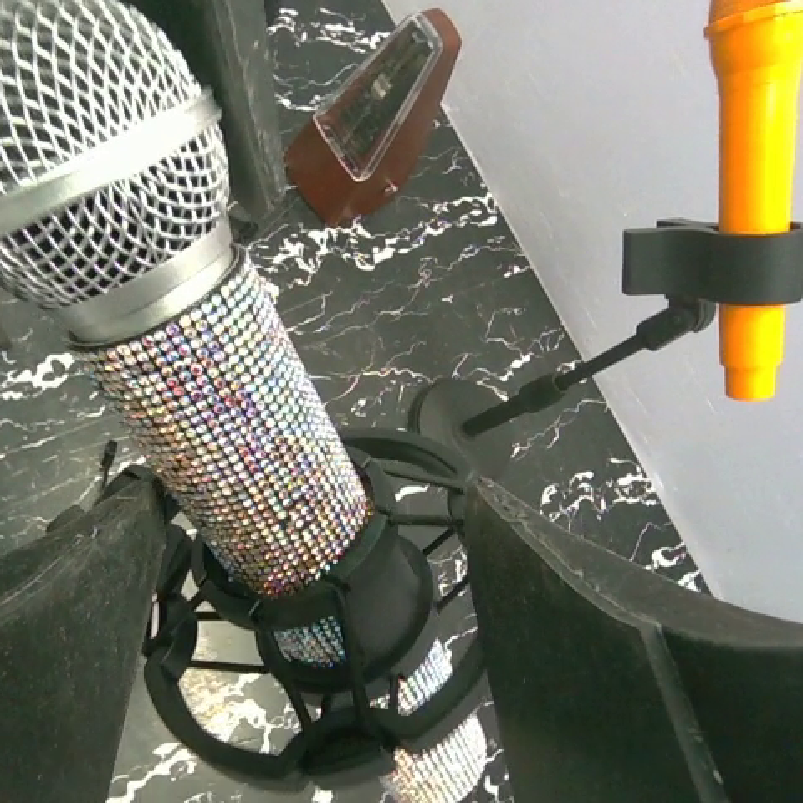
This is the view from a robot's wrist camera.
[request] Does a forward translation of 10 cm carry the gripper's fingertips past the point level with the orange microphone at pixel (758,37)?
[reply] nope
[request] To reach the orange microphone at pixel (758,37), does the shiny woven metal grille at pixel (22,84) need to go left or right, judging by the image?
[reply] right
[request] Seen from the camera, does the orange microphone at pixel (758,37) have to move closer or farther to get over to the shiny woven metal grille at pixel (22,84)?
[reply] closer
